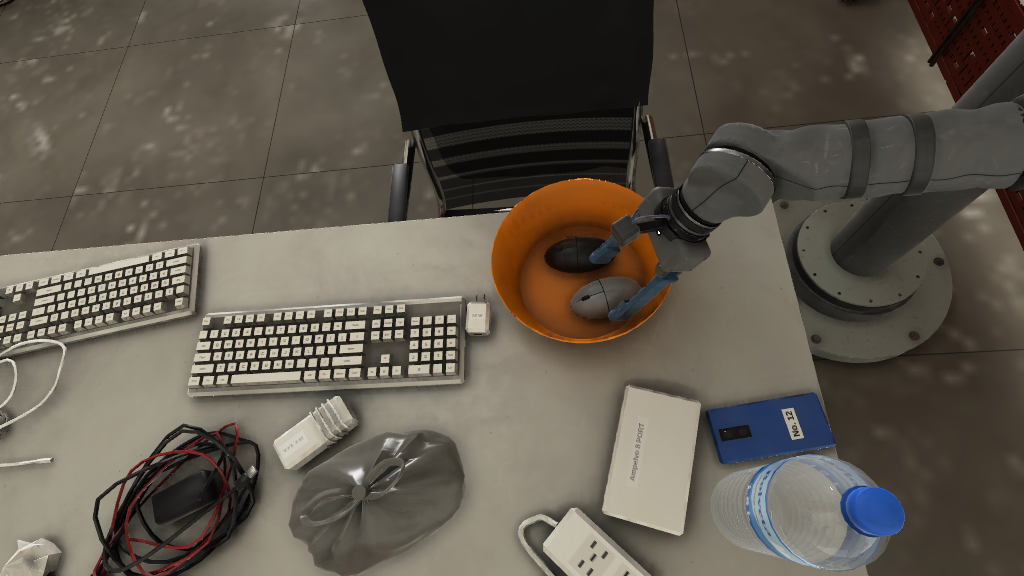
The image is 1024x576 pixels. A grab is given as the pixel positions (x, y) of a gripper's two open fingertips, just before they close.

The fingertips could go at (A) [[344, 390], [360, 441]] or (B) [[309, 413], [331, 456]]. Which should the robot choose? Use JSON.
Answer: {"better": "B", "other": "off_balance"}

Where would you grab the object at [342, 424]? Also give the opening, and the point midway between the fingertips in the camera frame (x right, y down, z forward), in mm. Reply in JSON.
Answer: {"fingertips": [[310, 408], [329, 459]], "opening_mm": 84, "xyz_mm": [-285, 216, 764]}

